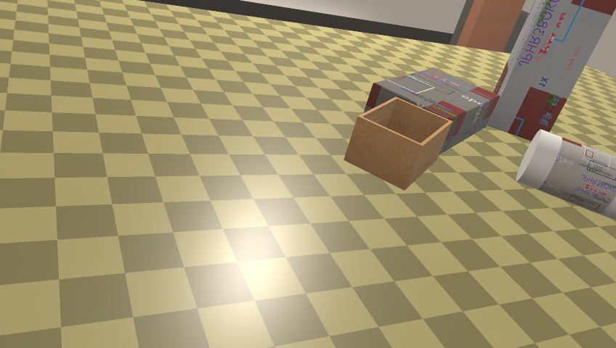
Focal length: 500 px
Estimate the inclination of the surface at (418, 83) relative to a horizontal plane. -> Approx. 0°
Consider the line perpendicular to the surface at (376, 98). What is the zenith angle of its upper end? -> Approx. 90°
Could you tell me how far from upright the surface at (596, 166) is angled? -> Approx. 46°
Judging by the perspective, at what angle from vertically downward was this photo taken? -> Approx. 61°
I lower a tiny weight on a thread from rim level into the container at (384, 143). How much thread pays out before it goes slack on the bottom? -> Approx. 0.031m
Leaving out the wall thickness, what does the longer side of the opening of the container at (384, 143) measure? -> Approx. 0.062m
